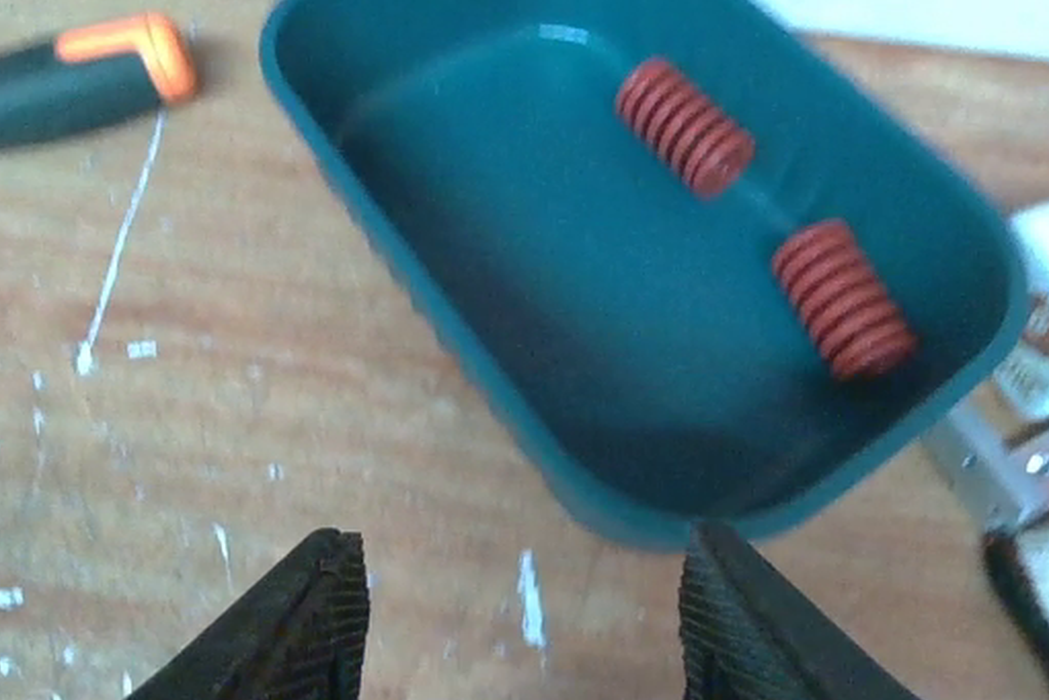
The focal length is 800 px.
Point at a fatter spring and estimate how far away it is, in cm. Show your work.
Position in the image: (844, 296)
Edges: (800, 230), (885, 373)
Size in pixels = sqrt((885 - 800)^2 + (373 - 230)^2) = 166 px
Actual size ≈ 5.6 cm
Depth = focal length * actual size / size in pixels = 800 * 5.6 / 166 = 27.0 cm
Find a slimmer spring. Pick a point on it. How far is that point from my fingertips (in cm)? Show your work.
Where the fingertips would meet: at (526, 562), depth ≈ 9.6 cm
Slimmer spring: at (682, 128), depth ≈ 30.9 cm
Forward = object depth - fingertip depth = 30.9 - 9.6 = 21.3 cm
Right of the fingertips ≈ 6.2 cm
Down from the fingertips ≈ -9.5 cm
Total distance = sqrt(forward^2 + right^2 + down^2) = sqrt(21.3^2 + 6.2^2 + (-9.5)^2) = 24.1 cm
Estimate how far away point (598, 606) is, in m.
0.24
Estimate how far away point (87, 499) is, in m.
0.25
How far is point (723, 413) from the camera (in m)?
0.27
